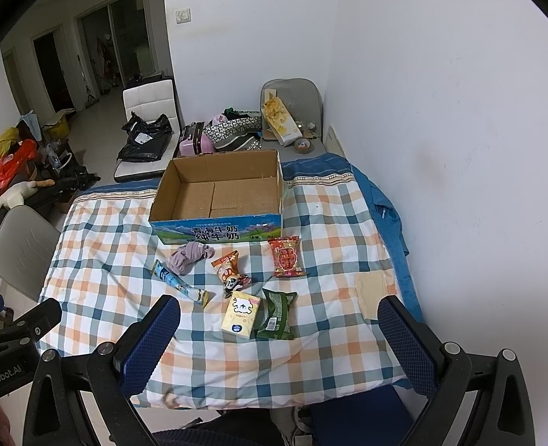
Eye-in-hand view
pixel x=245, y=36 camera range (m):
0.921
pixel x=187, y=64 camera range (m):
0.986
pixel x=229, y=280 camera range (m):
0.533
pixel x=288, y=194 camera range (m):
0.733
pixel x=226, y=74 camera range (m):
1.097
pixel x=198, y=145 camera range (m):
1.442
